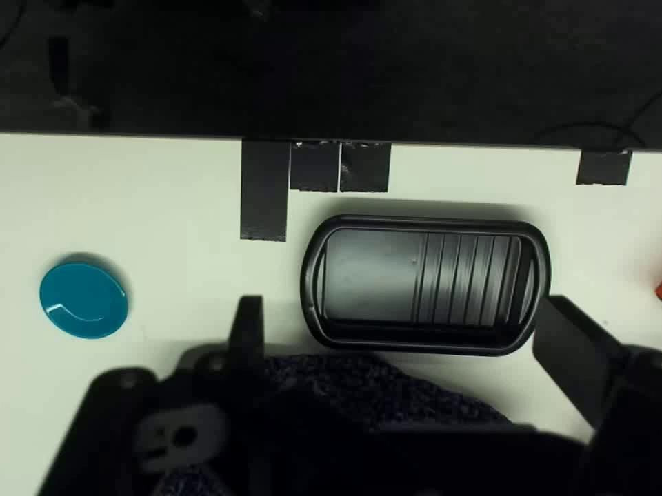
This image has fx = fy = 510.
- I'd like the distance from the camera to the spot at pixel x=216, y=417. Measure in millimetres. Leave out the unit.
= 111
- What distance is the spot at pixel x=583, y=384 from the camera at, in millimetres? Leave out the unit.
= 137
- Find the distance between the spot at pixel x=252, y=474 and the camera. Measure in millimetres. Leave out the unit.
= 98
